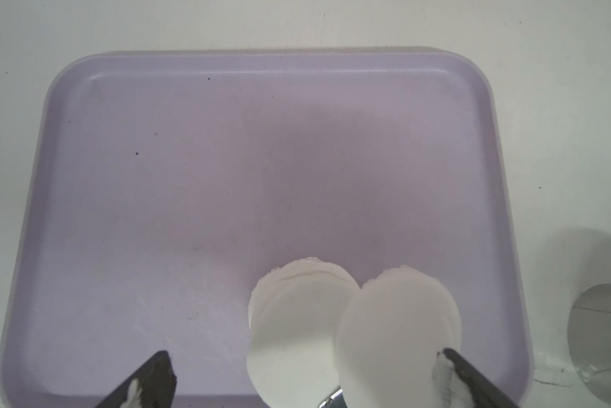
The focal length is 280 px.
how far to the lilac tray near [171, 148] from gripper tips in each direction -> 85 mm left, then 21 mm up, then 140 mm forward.
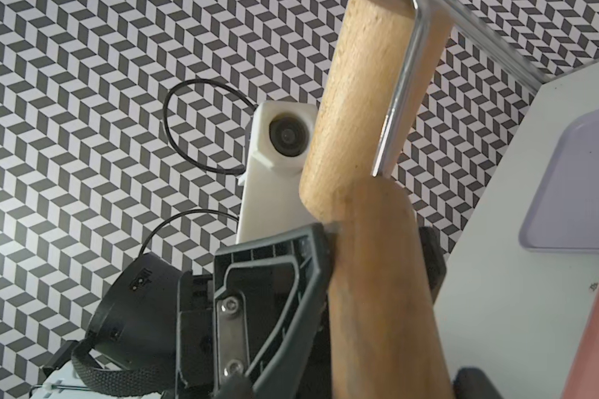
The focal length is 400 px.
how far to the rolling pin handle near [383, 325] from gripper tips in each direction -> 9 mm right, then 15 mm up, then 3 mm forward.
